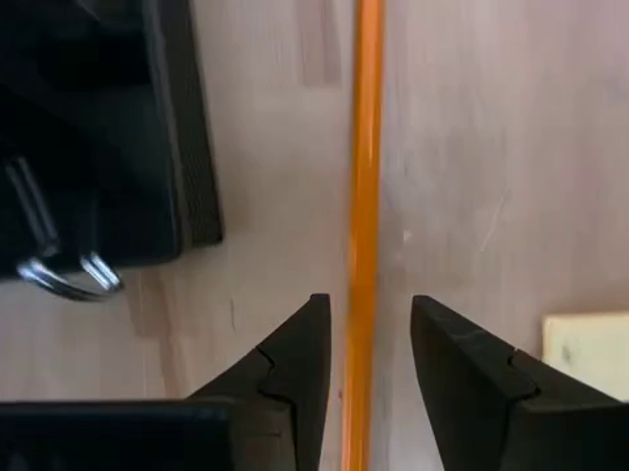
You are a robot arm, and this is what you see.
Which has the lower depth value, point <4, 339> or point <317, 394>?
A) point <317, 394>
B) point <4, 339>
A

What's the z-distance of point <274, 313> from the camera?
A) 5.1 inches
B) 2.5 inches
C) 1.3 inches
A

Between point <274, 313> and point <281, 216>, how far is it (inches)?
1.2 inches

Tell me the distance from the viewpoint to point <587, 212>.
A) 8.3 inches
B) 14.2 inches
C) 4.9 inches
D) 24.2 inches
C

